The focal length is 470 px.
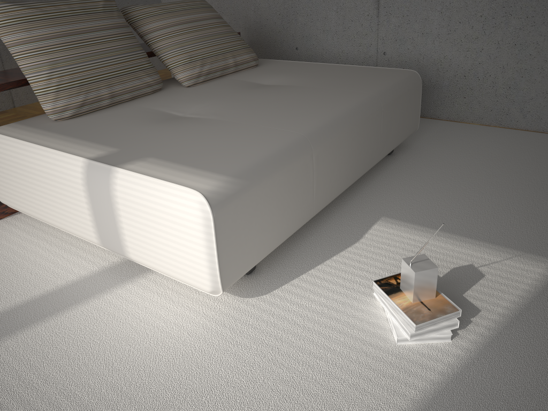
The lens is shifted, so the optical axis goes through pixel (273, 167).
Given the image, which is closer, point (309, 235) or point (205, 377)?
point (205, 377)

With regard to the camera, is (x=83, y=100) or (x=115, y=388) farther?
(x=83, y=100)

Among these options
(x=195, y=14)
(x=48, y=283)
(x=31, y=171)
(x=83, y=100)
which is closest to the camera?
(x=48, y=283)

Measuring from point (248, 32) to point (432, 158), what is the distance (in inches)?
93.2

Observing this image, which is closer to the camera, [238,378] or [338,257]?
[238,378]

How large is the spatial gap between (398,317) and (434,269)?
0.68 ft

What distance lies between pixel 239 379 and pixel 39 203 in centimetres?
137

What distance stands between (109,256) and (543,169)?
2498 mm

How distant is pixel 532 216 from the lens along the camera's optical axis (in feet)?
7.69

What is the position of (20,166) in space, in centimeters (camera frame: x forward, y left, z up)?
(225, 120, 1)

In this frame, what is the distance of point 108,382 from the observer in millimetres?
1524

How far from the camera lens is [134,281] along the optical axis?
6.63 feet

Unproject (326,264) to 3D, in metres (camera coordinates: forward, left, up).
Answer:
(2.06, -0.23, -0.42)

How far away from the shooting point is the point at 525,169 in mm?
2860

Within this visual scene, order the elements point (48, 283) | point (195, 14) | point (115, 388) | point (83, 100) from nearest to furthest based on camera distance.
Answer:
point (115, 388), point (48, 283), point (83, 100), point (195, 14)

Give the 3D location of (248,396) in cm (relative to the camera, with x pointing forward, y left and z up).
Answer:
(145, 8, -70)

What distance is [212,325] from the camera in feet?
5.73

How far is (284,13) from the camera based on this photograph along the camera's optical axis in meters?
4.31

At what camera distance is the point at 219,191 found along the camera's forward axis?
1651 millimetres

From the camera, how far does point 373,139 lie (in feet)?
8.70

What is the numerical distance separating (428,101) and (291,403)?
117 inches

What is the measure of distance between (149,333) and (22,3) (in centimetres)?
189

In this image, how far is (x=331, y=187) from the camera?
2.32 m
